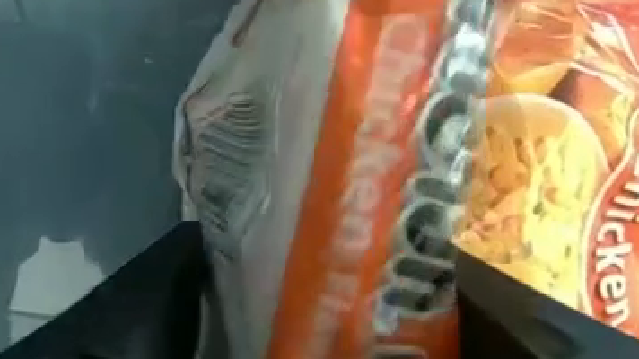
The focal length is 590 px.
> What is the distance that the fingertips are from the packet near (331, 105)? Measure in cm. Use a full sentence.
The Euclidean distance from the gripper fingertips to the packet near (331, 105) is 4.5 cm.
